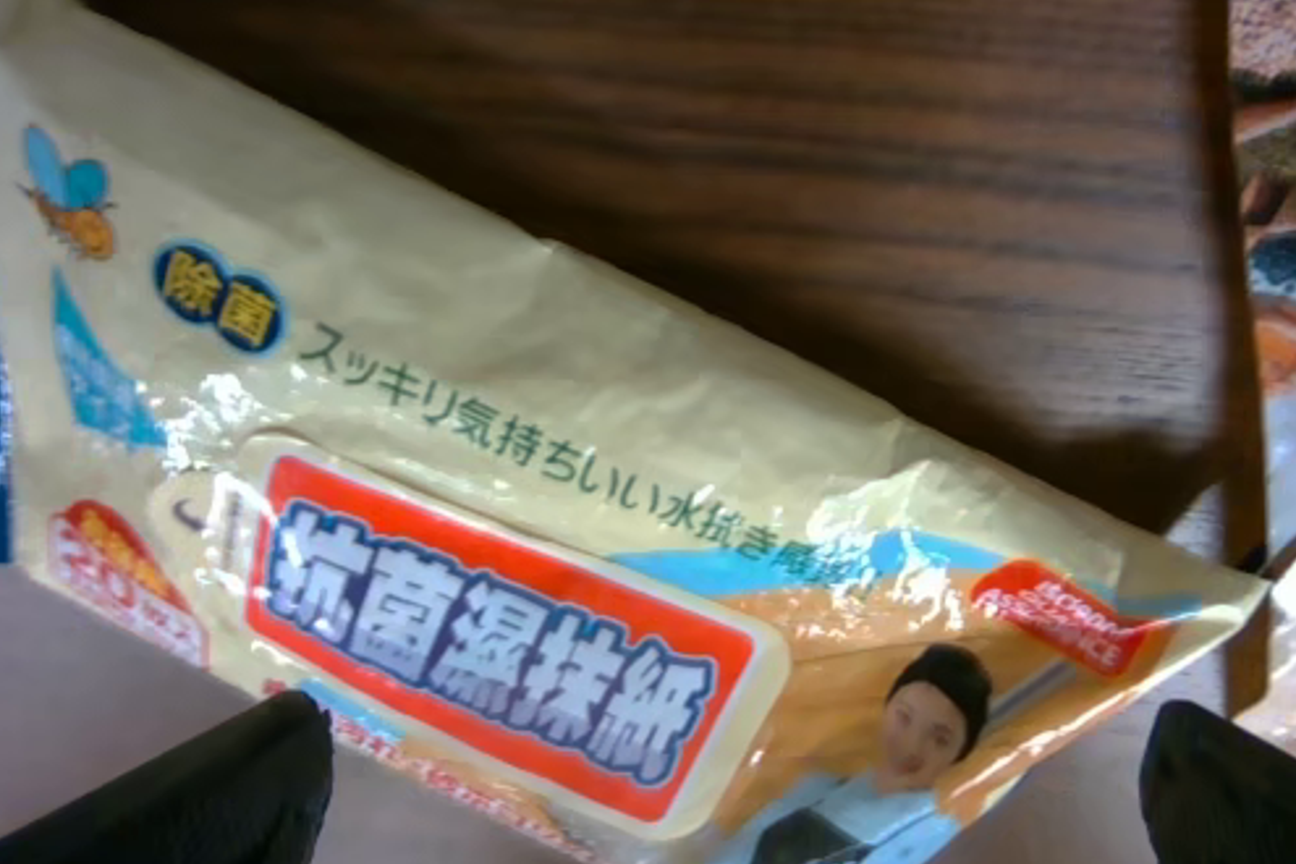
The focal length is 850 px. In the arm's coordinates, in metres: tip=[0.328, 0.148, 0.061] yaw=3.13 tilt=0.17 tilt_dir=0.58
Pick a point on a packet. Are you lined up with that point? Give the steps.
Packet: at (422, 475)
Spot straight below the gripper: (771, 523)
Offset right in the image ≈ -0.054 m
Offset up in the image ≈ 0.004 m
Image right, in the arm's axes = (cos(yaw), sin(yaw)) = (cos(3.13), sin(3.13)) = (-1.000, 0.012)
Image up, in the arm's axes = (-sin(yaw), cos(yaw)) = (-0.012, -1.000)
Move = offset right × image right + offset up × image up = -0.054 × (-1.000, 0.012) + 0.004 × (-0.012, -1.000) = (0.054, -0.005) m
Goal = tip + move = (0.328, 0.148) + (0.054, -0.005) = (0.382, 0.143) m
Distance to move = √(0.054² + (-0.005)²) = 0.054 m
Lined up (within 0.02 m)? 0.054 ≥ 0.02, so no
